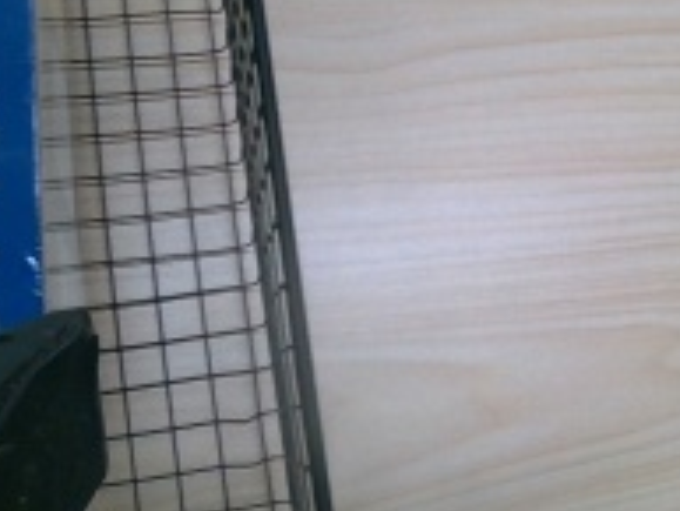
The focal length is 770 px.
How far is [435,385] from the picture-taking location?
0.794ft

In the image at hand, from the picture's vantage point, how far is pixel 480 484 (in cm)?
23.8

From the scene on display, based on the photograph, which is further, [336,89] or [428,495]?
[336,89]

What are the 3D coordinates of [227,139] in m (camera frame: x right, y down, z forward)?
(-0.036, -0.037, 0.246)

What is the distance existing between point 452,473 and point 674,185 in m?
0.132

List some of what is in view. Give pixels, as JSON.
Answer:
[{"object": "black wire basket", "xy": [269, 308]}]

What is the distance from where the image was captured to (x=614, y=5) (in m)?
0.283

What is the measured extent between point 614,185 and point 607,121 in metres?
0.023

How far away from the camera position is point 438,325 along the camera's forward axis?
246mm

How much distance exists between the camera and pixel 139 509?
220 millimetres

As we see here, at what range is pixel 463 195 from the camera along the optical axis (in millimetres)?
257

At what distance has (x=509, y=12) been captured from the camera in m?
0.274

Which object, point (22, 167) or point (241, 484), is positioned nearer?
point (22, 167)

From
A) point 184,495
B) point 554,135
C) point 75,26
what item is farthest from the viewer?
point 554,135

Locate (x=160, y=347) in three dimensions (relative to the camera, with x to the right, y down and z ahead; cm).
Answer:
(-5.4, 2.8, 23.0)

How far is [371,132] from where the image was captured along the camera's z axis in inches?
10.05

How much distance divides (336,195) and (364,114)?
1.18 inches

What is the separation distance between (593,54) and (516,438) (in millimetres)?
140
